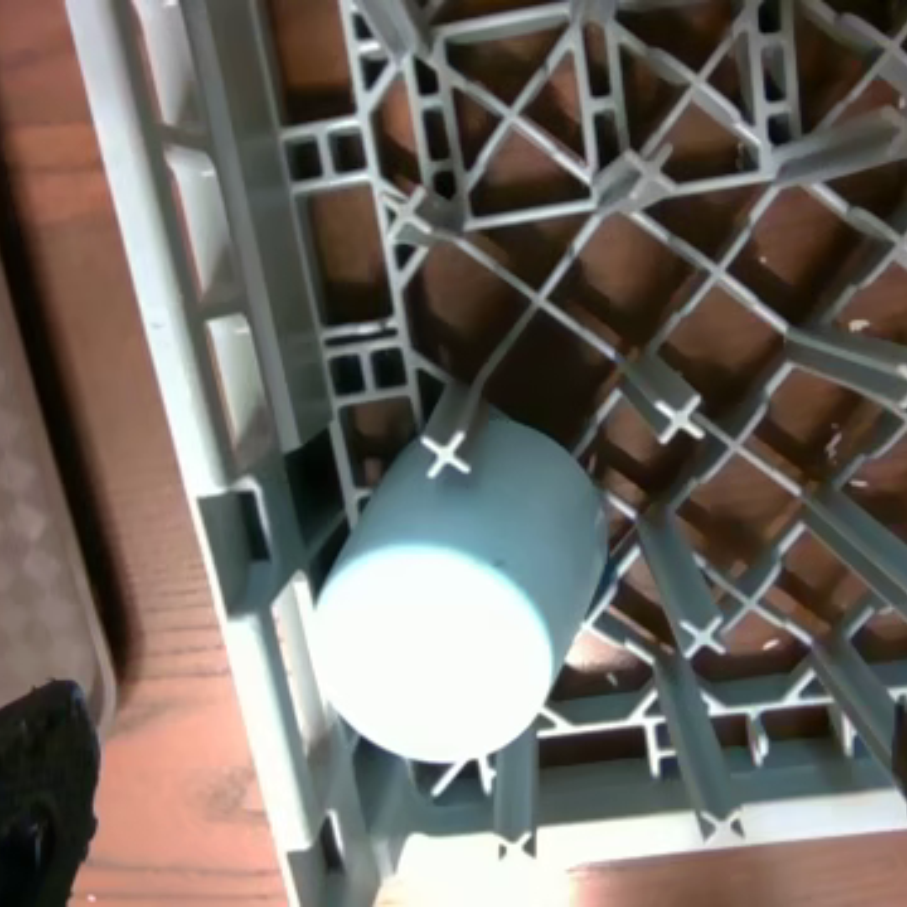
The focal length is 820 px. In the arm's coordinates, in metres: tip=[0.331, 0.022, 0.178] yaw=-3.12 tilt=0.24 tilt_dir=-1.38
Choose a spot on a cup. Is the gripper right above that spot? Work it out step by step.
Cup: pixel (457, 593)
Spot straight below the gripper: (499, 520)
Gap right in the picture ≈ -0.008 m
Gap up in the picture ≈ -0.013 m
Picture right, in the arm's axes = (cos(yaw), sin(yaw)) = (cos(-3.12), sin(-3.12)) = (-1.000, -0.022)
Picture up, in the arm's axes = (-sin(yaw), cos(yaw)) = (0.022, -1.000)
Move = gap right × picture right + gap up × picture up = -0.008 × (-1.000, -0.022) + (-0.013) × (0.022, -1.000) = (0.008, 0.013) m
Target = tip + move = (0.331, 0.022) + (0.008, 0.013) = (0.339, 0.035) m
Distance to move = √(0.008² + 0.013²) = 0.015 m
Lined up (within 0.02 m)? 0.015 < 0.02, so yes
